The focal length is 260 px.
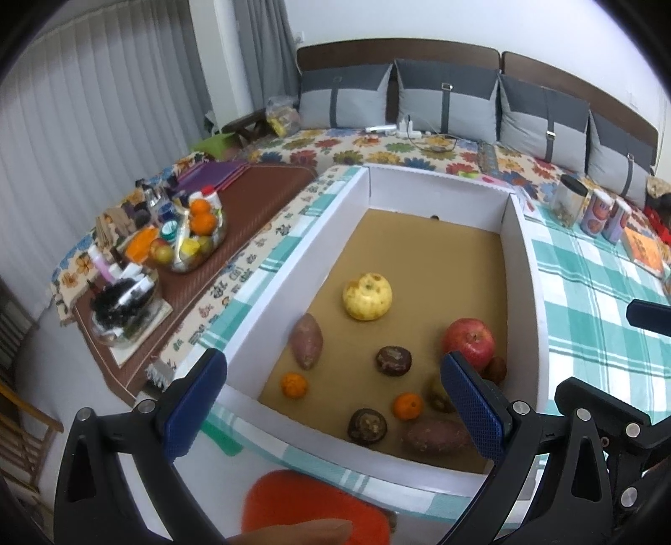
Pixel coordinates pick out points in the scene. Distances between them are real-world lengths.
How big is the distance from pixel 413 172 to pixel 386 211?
4.25 inches

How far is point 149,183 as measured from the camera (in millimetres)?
921

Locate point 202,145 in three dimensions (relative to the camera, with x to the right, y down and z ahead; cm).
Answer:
(-78.0, -79.5, 127.0)

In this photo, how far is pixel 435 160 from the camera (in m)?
0.894

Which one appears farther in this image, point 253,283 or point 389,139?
point 389,139

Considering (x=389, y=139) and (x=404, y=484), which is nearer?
(x=404, y=484)

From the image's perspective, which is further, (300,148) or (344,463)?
(300,148)

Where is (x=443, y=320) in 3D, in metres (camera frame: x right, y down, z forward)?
(0.156, 0.061, 0.338)

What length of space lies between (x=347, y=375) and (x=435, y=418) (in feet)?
0.399

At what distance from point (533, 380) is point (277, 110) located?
1584 millimetres

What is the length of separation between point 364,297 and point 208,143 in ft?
4.834

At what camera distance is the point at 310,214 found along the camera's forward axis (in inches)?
21.95

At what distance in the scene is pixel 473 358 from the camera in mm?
247

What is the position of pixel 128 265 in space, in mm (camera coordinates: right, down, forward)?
(-544, -32, 535)

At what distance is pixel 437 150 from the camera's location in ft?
3.173

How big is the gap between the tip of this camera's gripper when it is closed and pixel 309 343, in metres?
0.180

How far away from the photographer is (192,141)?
95.04 inches

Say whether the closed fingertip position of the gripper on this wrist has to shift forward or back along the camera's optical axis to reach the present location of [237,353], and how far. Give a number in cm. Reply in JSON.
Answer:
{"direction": "forward", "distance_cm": 10.8}

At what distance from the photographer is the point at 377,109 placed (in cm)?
119.9

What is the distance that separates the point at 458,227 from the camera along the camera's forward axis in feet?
1.556

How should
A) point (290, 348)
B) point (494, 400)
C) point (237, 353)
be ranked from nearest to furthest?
point (494, 400) < point (237, 353) < point (290, 348)

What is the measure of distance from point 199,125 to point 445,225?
3.123m

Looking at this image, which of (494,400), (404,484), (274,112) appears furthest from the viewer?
(274,112)

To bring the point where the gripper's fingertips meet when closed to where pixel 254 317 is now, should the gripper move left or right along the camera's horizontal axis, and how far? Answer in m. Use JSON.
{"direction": "left", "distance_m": 0.082}

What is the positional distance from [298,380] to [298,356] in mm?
29

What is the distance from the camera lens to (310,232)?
35.3 cm

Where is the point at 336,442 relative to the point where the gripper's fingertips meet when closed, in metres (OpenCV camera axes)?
(0.003, 0.090, 0.036)
